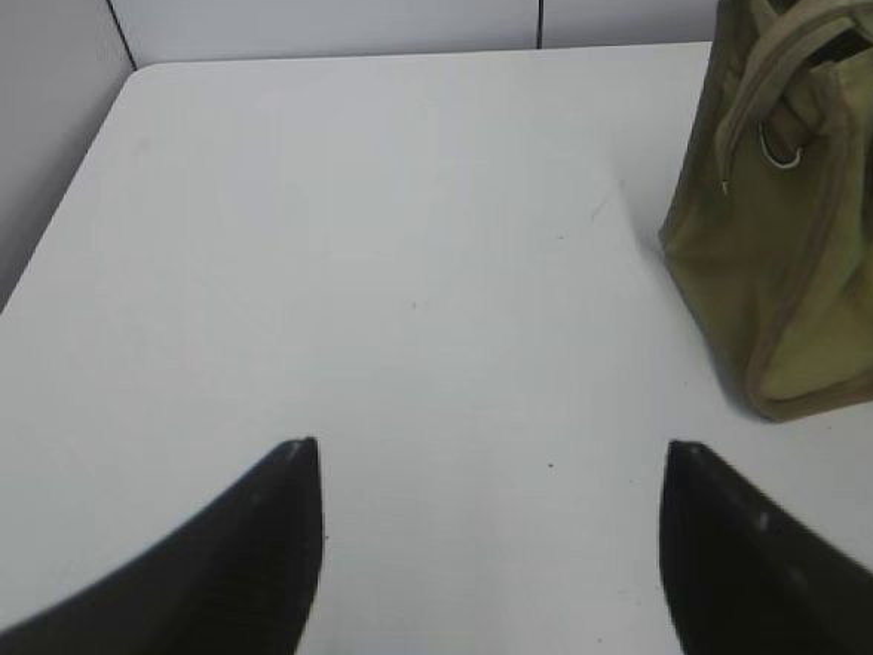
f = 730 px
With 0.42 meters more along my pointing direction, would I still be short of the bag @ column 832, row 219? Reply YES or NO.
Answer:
NO
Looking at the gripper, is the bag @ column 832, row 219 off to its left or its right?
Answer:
Right
